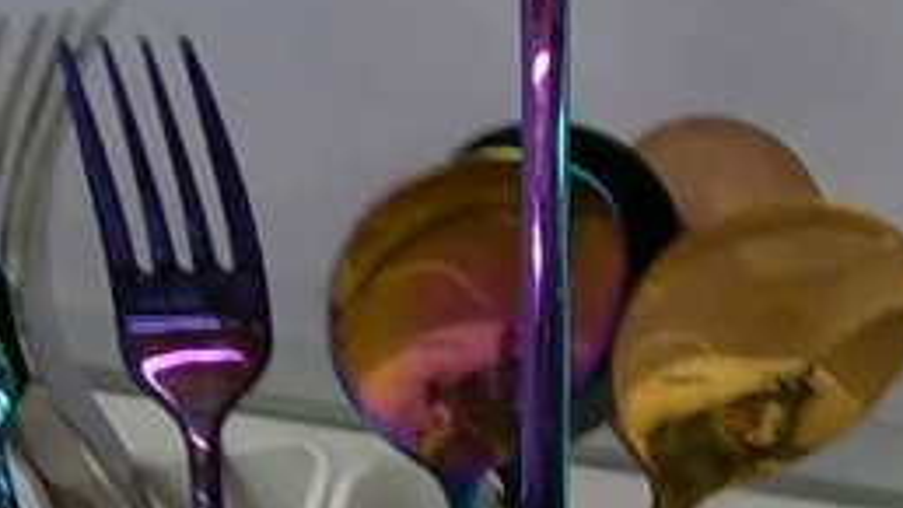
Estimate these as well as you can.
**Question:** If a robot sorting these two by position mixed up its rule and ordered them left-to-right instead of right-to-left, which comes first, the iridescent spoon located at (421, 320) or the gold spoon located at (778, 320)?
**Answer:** the iridescent spoon

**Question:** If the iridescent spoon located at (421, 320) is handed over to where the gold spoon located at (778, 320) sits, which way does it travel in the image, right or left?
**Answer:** right

